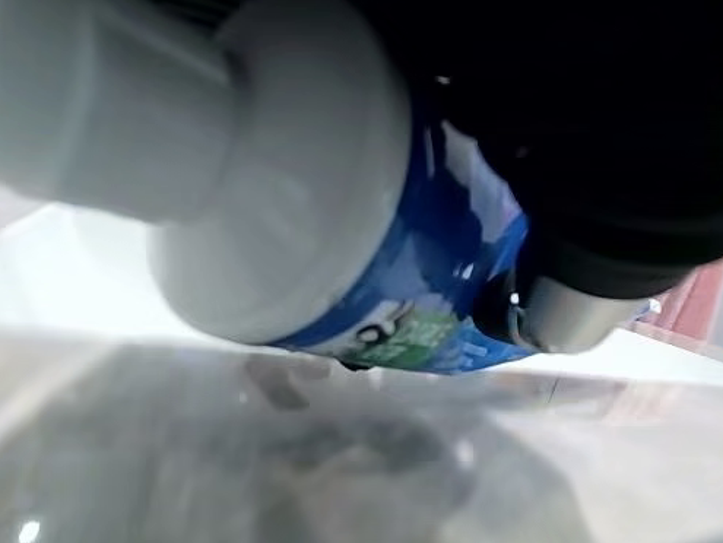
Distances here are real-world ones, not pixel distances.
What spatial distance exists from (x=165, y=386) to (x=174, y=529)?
0.055m

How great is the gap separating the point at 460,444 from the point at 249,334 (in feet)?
0.344

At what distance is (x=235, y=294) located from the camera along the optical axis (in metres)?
0.080

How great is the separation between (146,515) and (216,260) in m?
0.064

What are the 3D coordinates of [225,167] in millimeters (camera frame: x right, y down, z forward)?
(-21, -16, 69)

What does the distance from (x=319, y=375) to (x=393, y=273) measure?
4.15 inches

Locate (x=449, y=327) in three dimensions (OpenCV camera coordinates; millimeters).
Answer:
(20, 13, 106)

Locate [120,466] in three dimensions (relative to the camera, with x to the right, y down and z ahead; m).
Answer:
(-0.059, 0.048, 0.108)

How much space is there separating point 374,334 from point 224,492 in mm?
53

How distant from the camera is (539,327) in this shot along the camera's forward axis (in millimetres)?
99

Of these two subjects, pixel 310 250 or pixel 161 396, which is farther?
pixel 161 396

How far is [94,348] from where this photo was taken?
0.163 m

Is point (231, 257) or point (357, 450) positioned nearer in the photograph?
point (231, 257)

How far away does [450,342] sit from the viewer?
0.111 metres

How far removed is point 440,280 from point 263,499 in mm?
67

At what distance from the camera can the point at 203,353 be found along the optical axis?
180 millimetres

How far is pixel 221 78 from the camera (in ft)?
0.214

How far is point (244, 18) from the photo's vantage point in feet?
0.229

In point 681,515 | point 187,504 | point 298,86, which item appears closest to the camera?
point 298,86

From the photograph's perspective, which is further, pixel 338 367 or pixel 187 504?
pixel 338 367

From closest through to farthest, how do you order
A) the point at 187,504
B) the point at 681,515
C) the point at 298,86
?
the point at 298,86 < the point at 187,504 < the point at 681,515

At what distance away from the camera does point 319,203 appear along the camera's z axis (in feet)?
0.237

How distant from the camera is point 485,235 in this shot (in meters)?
0.105
